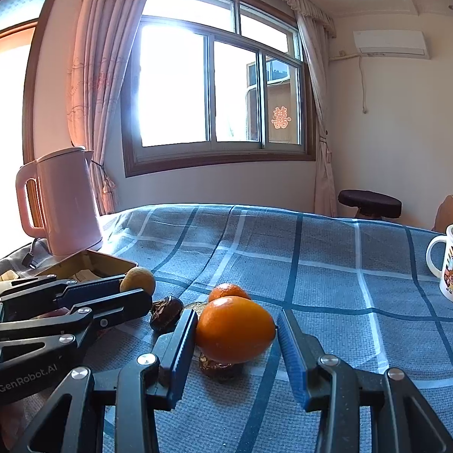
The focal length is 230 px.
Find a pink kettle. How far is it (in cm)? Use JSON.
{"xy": [70, 227], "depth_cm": 38.6}
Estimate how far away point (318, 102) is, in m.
1.81
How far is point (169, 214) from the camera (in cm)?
47.0
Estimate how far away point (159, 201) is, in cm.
125.8
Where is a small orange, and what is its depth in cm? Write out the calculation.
Position in the image: (236, 329)
Edge pixels: (196, 329), (275, 329)
Size in pixels = 275 - 196 = 79 px
Real size ~ 3.8 cm
Distance = focal length * real size / size in pixels = 230 * 3.8 / 79 = 11.1 cm
